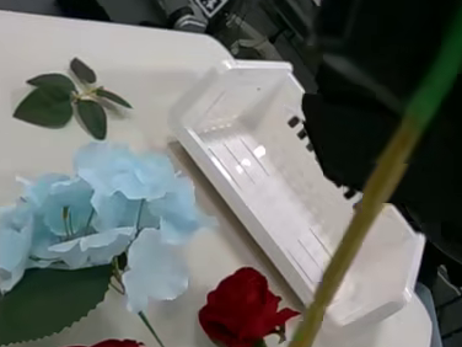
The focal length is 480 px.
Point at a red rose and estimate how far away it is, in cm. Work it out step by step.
Location: (242, 309)
Edges: (214, 340), (268, 289)
Size in the image = √((268 − 214)² + (340 − 289)²) = 74 px
Actual size ≈ 7.1 cm
Distance from the camera = focal length × actual size / size in the image = 480 × 7.1 / 74 = 46.1 cm
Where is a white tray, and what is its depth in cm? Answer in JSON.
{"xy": [250, 134], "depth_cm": 80.2}
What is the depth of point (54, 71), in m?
0.534
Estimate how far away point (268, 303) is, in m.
0.455
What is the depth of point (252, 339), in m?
0.461
